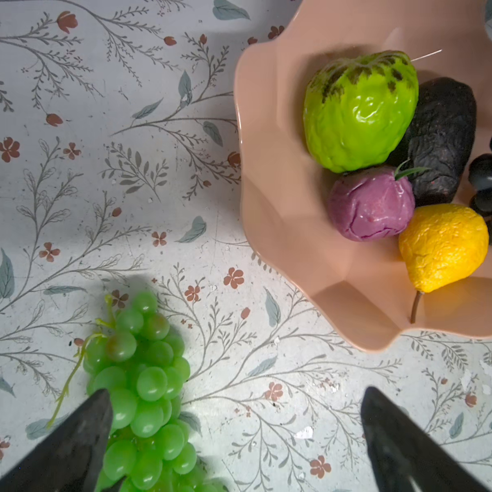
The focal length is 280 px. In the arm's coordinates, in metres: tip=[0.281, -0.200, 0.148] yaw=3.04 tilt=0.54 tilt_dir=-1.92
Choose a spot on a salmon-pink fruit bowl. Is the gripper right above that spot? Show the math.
Salmon-pink fruit bowl: pixel (350, 275)
Where the gripper would land: (210, 319)
Error right in the picture ~ 0.109 m
Error up in the picture ~ 0.035 m
Picture right, in the arm's axes = (cos(yaw), sin(yaw)) = (cos(3.04), sin(3.04)) = (-0.995, 0.101)
Picture up, in the arm's axes = (-sin(yaw), cos(yaw)) = (-0.101, -0.995)
Move = error right * picture right + error up * picture up = 0.109 * (-0.995, 0.101) + 0.035 * (-0.101, -0.995) = (-0.112, -0.024) m
Goal = tip + move = (0.281, -0.200) + (-0.112, -0.024) = (0.169, -0.224) m
Length of the move = sqrt((-0.112)**2 + (-0.024)**2) = 0.115 m
Lined up (within 0.02 m)? 0.115 >= 0.02, so no
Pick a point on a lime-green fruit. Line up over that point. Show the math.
Lime-green fruit: pixel (361, 93)
Where the gripper would land: (210, 319)
Error right in the picture ~ 0.084 m
Error up in the picture ~ 0.140 m
Picture right, in the arm's axes = (cos(yaw), sin(yaw)) = (cos(3.04), sin(3.04)) = (-0.995, 0.101)
Picture up, in the arm's axes = (-sin(yaw), cos(yaw)) = (-0.101, -0.995)
Move = error right * picture right + error up * picture up = 0.084 * (-0.995, 0.101) + 0.140 * (-0.101, -0.995) = (-0.098, -0.131) m
Goal = tip + move = (0.281, -0.200) + (-0.098, -0.131) = (0.183, -0.331) m
Length of the move = sqrt((-0.098)**2 + (-0.131)**2) = 0.164 m
Lined up before the move (within 0.02 m)? 0.164 >= 0.02, so no
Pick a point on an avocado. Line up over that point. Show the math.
Avocado: pixel (438, 140)
Where the gripper would land: (210, 319)
Error right in the picture ~ 0.155 m
Error up in the picture ~ 0.125 m
Picture right, in the arm's axes = (cos(yaw), sin(yaw)) = (cos(3.04), sin(3.04)) = (-0.995, 0.101)
Picture up, in the arm's axes = (-sin(yaw), cos(yaw)) = (-0.101, -0.995)
Move = error right * picture right + error up * picture up = 0.155 * (-0.995, 0.101) + 0.125 * (-0.101, -0.995) = (-0.167, -0.109) m
Goal = tip + move = (0.281, -0.200) + (-0.167, -0.109) = (0.114, -0.309) m
Length of the move = sqrt((-0.167)**2 + (-0.109)**2) = 0.199 m
Lined up before the move (within 0.02 m)? 0.199 >= 0.02, so no
